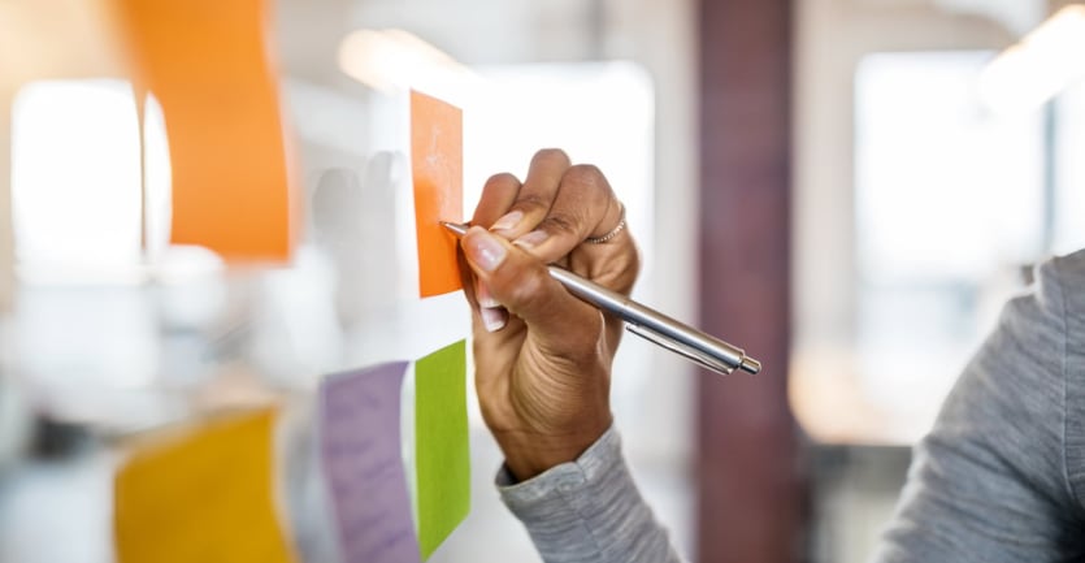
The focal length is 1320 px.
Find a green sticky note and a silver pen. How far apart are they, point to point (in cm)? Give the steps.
Green sticky note: pixel (441, 445), depth ≈ 50.5 cm
Silver pen: pixel (651, 323), depth ≈ 48.7 cm
Difference across the image ≈ 9.2 cm
Depth difference = 50.5 - 48.7 = 1.8 cm
Straight-line distance = sqrt(difference across the image^2 + depth difference^2) = sqrt(9.2^2 + 1.8^2) = 9.4 cm
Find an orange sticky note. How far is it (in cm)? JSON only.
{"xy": [437, 190], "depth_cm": 48.5}
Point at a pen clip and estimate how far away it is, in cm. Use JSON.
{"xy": [681, 349], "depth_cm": 50.2}
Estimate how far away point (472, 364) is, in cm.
53.8
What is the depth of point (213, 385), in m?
0.413
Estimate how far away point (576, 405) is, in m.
0.533
